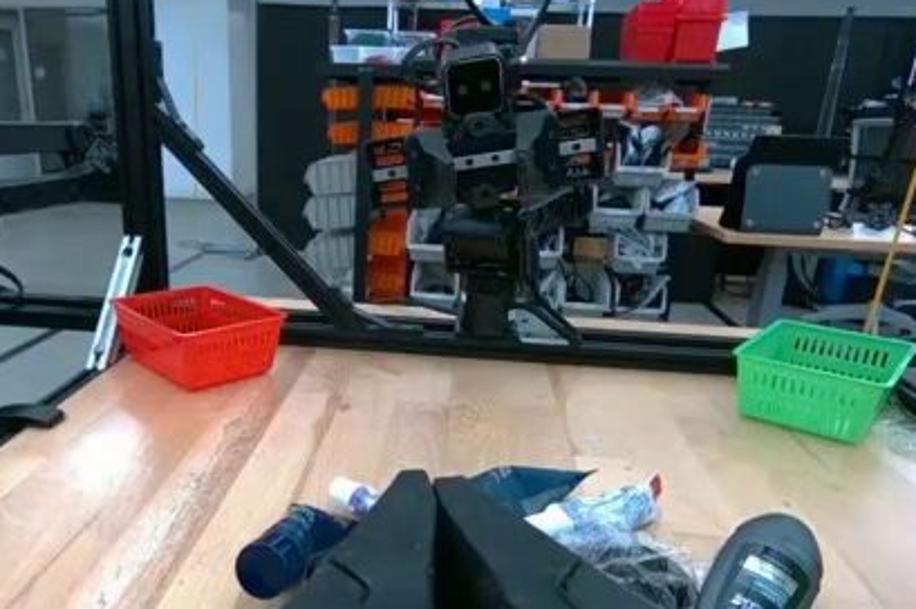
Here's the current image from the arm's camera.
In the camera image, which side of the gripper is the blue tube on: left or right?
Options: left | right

left

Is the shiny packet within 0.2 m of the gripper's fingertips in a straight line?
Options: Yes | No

No

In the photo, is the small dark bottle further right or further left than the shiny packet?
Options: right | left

right

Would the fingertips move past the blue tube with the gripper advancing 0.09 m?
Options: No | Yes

No

